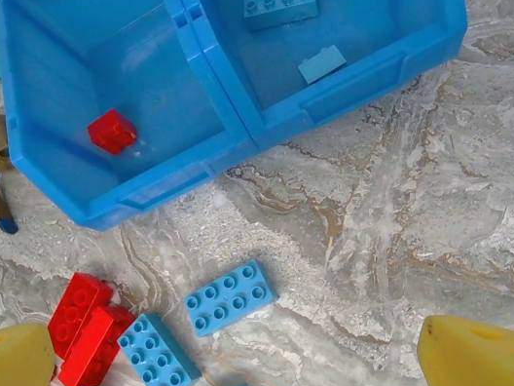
What's the along-axis gap between the gripper tips and the small light blue brick seen at column 243, row 290?
[a] 0.15 meters
[b] 0.08 meters
a
Which ways, and how much each, should the gripper shift so its fingertips land on the blue bin seen at column 91, row 44?
[a] 0.15 meters to the right / 0.04 meters up / 0.38 meters forward
[b] 0.15 meters to the right / 0.04 meters down / 0.38 meters forward
[c] 0.15 meters to the left / 0.04 meters up / 0.38 meters forward
[d] 0.15 meters to the left / 0.04 meters down / 0.38 meters forward
c
